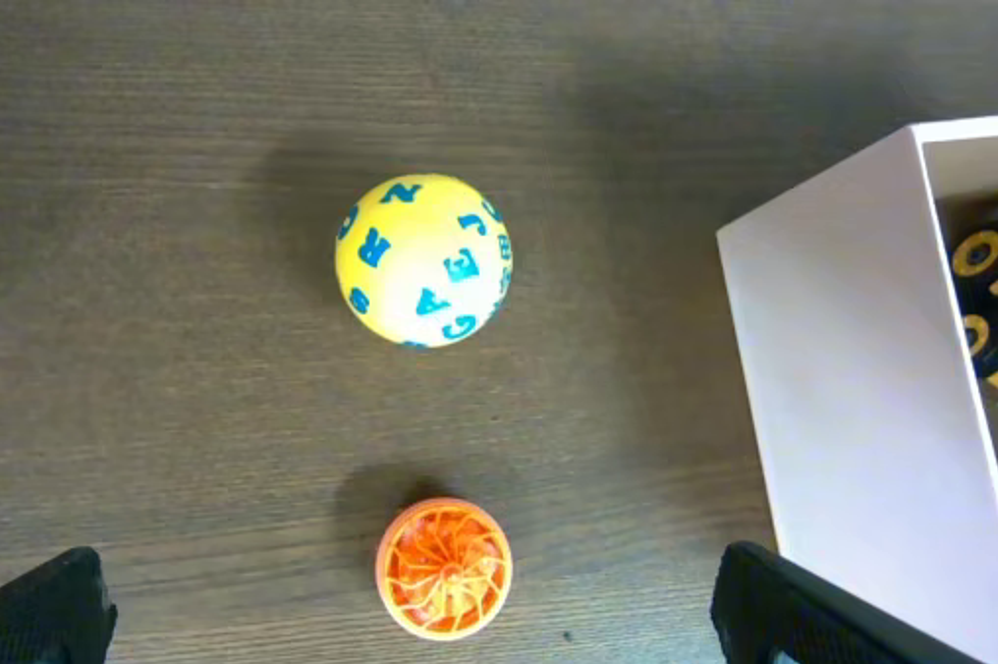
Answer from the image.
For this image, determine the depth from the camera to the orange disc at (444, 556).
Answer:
Looks like 23.7 cm.
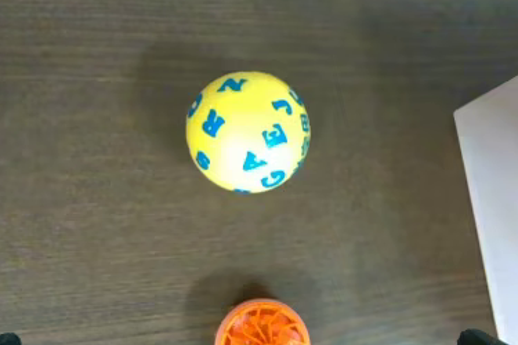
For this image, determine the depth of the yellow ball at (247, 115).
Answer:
Looks like 21.6 cm.
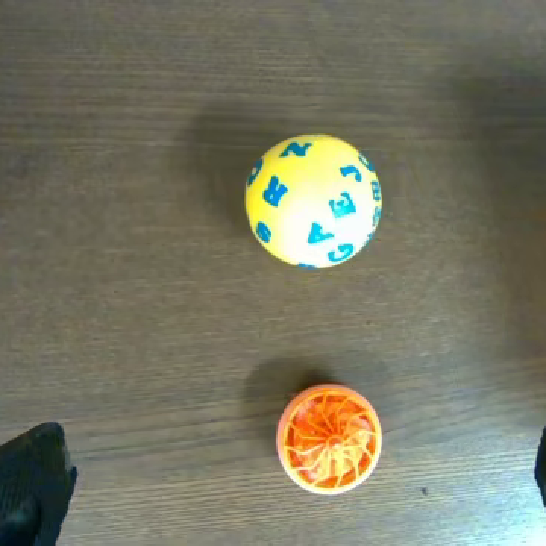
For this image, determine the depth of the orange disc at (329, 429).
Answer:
Looks like 23.7 cm.
